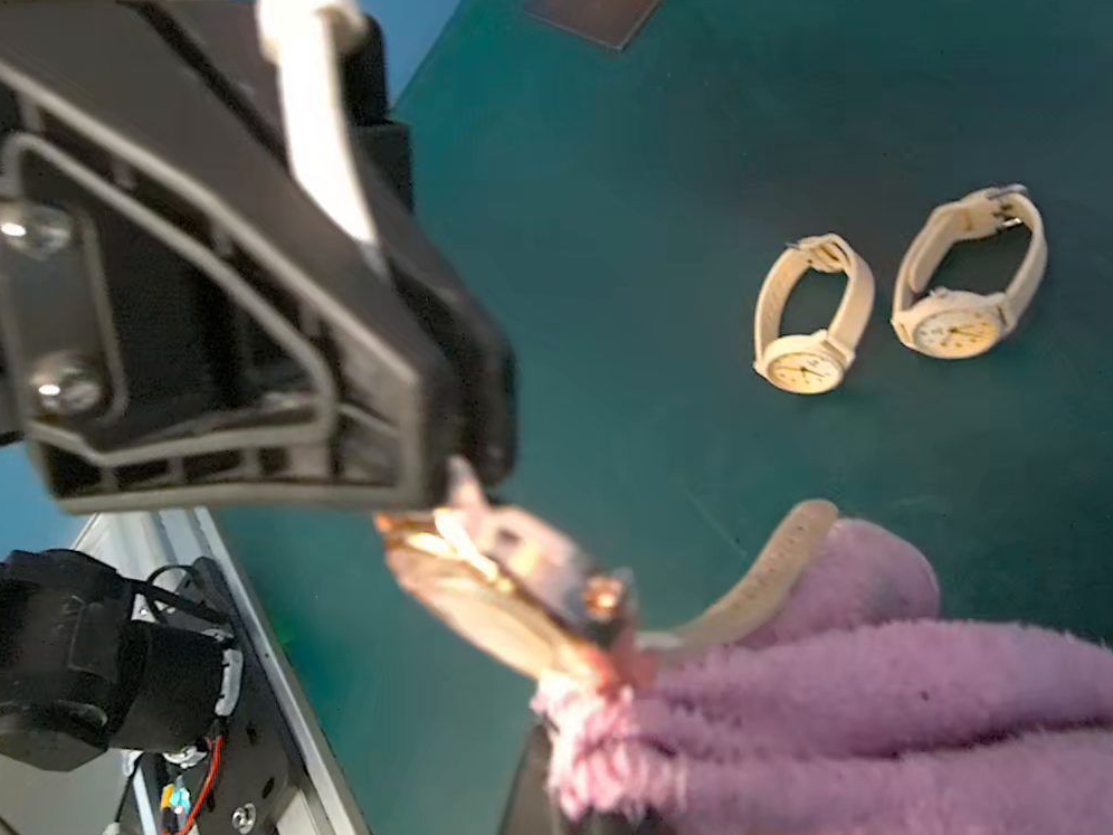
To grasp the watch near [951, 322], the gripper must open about 5 centimetres.
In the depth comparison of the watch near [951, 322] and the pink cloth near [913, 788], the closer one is the pink cloth.
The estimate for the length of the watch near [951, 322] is 7 centimetres.
